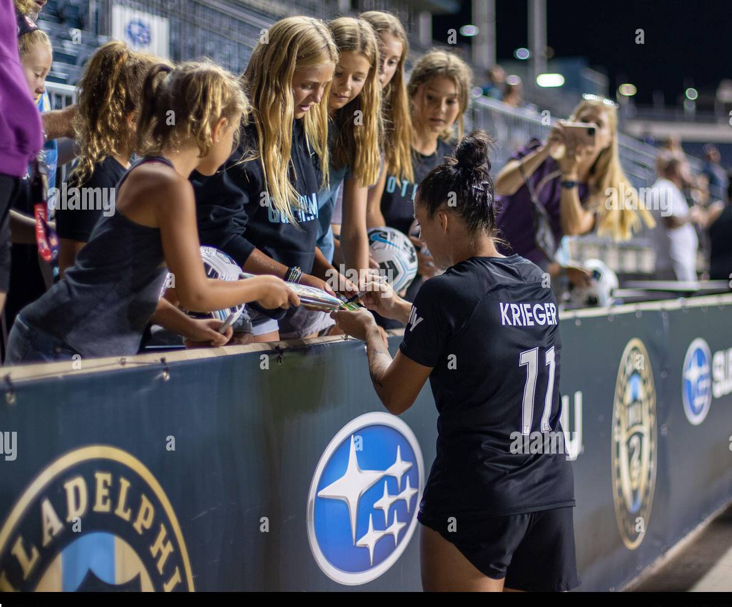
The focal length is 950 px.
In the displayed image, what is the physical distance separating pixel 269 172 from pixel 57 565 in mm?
1538

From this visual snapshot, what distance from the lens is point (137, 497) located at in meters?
2.10

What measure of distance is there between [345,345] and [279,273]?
315 millimetres

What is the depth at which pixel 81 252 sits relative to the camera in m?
2.50

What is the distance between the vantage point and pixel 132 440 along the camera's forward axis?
2.11 meters

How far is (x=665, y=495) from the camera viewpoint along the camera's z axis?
5.53 metres

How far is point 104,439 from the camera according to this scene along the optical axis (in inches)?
79.8

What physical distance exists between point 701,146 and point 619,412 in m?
37.3

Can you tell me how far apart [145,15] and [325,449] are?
6.05 metres

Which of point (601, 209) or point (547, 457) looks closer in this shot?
point (547, 457)

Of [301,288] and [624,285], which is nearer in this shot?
[301,288]

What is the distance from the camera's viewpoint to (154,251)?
8.11ft

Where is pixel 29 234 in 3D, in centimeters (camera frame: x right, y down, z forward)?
(-126, -26, 355)

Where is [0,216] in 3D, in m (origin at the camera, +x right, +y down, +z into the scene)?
(-0.93, -0.22, 2.40)

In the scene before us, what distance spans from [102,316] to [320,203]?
1.20 m

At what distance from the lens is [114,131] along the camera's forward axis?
335 centimetres

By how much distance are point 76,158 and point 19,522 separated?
2.30 meters

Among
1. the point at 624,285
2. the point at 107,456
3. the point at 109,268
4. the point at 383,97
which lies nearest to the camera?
the point at 107,456

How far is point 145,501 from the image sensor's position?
2.13 m

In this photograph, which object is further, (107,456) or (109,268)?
(109,268)

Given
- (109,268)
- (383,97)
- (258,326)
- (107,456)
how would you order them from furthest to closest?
(383,97) > (258,326) > (109,268) > (107,456)

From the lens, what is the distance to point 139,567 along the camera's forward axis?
211cm

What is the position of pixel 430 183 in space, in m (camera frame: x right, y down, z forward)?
(0.18, -0.33, 2.57)
